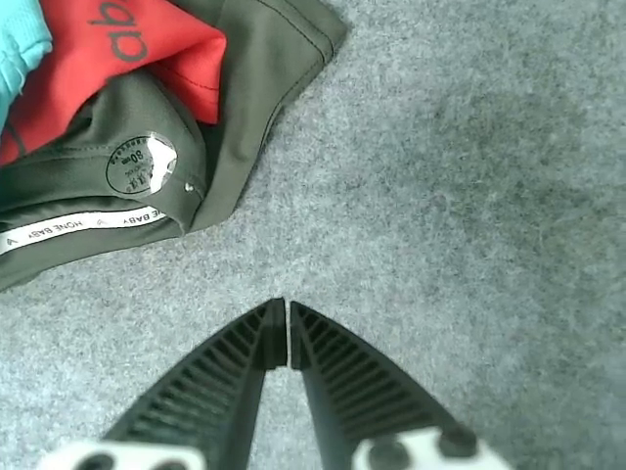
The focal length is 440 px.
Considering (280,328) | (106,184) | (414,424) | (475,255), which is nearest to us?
(414,424)

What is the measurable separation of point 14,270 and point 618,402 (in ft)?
0.984

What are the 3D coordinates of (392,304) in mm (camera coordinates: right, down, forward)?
(41, 34, 221)

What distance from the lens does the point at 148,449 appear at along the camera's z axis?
0.075 meters

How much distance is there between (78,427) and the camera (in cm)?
24.1

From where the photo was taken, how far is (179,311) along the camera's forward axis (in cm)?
23.1

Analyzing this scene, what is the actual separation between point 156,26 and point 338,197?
107mm

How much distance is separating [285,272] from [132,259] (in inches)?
3.17

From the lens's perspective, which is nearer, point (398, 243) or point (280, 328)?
point (280, 328)

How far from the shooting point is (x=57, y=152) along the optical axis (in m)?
0.191

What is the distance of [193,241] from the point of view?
8.94 inches

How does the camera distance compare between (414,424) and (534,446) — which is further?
(534,446)

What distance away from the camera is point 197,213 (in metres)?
0.214

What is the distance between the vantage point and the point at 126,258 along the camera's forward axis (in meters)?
0.231

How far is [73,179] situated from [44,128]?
28 mm

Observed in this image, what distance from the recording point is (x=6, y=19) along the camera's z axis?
14.4cm

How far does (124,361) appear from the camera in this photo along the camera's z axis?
236mm

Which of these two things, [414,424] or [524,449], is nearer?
[414,424]

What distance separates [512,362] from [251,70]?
0.189 meters

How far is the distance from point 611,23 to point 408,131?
104 millimetres

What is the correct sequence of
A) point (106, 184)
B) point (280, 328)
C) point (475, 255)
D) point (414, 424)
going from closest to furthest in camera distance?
1. point (414, 424)
2. point (280, 328)
3. point (106, 184)
4. point (475, 255)

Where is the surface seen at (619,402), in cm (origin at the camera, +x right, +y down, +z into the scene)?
(15.2, 8.2, 21.7)

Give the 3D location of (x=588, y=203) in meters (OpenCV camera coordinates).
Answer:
(0.132, -0.016, 0.210)
